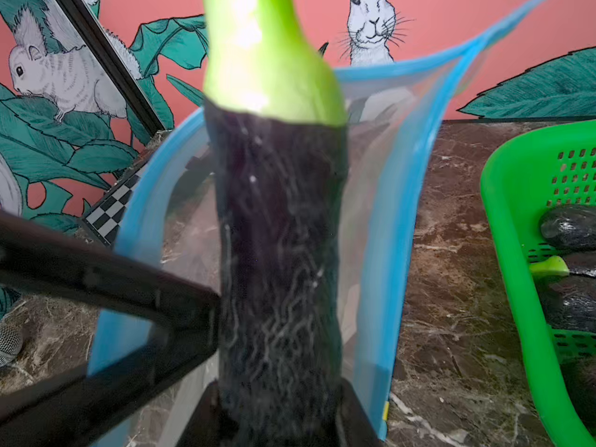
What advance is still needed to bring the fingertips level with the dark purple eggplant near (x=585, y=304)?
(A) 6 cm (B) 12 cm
(B)
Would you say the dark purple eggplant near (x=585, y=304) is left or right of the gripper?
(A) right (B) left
(A)
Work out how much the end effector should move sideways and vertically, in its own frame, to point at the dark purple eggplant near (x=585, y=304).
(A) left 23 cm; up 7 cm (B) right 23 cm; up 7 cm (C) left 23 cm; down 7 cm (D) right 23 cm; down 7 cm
(D)
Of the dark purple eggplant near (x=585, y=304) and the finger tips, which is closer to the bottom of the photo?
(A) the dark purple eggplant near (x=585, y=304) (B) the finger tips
(B)
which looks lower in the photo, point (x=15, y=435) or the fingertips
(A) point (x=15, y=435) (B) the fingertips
(A)
